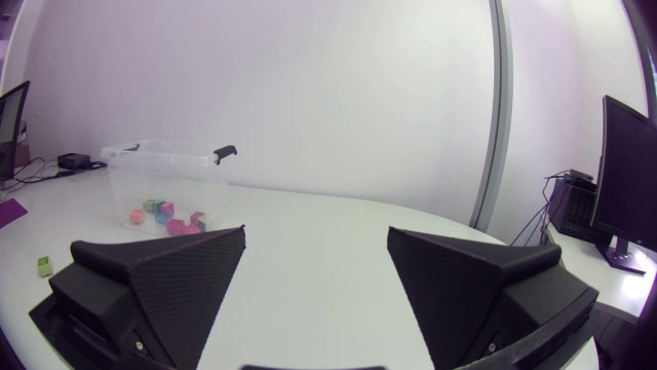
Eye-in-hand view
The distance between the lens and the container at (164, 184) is 35.8 cm.
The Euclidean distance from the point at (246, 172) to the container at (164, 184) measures 44.4 cm.
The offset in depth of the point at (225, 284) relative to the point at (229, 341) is -12.8 cm.
